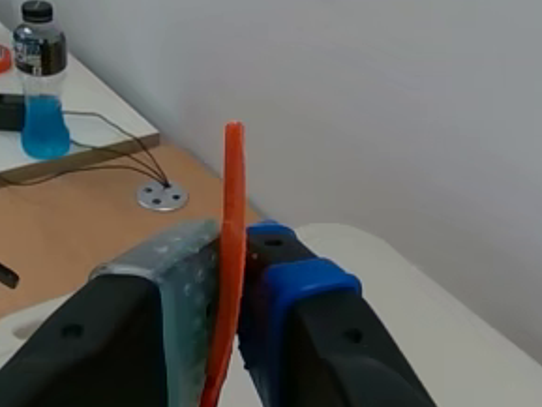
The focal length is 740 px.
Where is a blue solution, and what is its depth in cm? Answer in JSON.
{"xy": [45, 134], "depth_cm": 106.1}
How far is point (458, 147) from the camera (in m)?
0.758
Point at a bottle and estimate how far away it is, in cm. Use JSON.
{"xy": [38, 42], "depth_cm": 96.5}
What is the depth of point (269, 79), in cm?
95.1
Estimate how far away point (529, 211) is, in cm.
71.4
